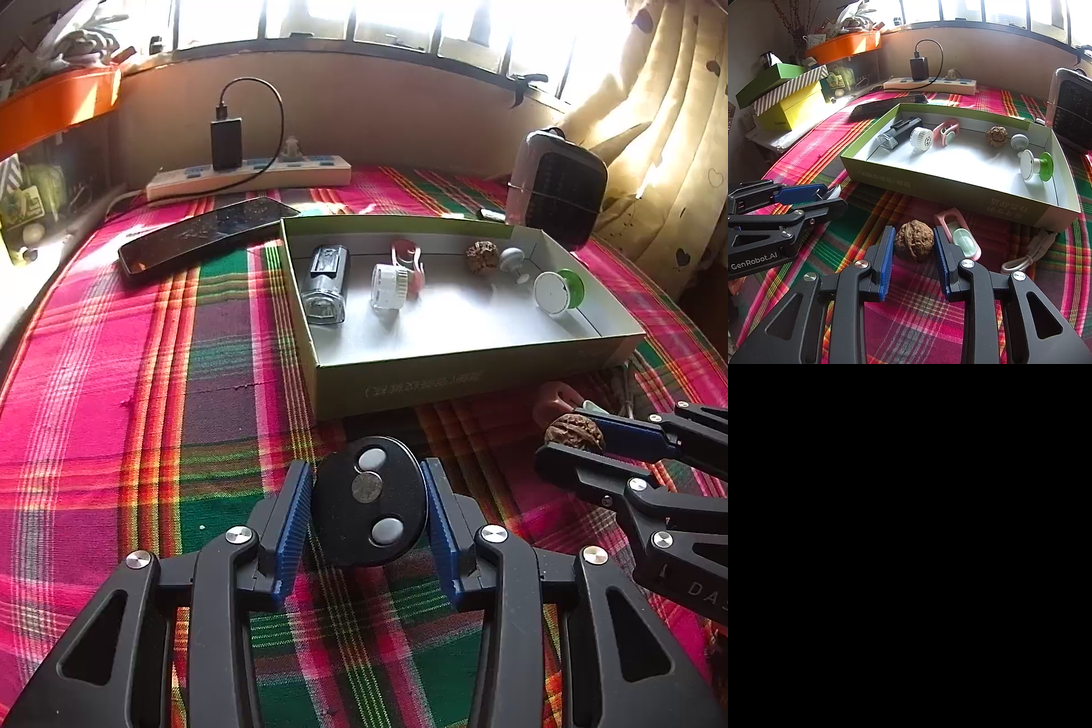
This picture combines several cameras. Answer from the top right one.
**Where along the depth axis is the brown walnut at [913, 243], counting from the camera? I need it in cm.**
Its depth is about 10.2 centimeters.

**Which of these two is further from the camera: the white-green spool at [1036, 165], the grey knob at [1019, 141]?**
The farther one is the grey knob.

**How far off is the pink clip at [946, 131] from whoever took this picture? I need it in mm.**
Roughly 212 millimeters from the viewpoint.

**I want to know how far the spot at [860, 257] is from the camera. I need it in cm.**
13.2 centimeters or so.

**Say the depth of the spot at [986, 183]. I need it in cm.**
The spot at [986, 183] sits about 16.8 centimeters away.

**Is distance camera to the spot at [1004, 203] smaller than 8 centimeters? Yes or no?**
No

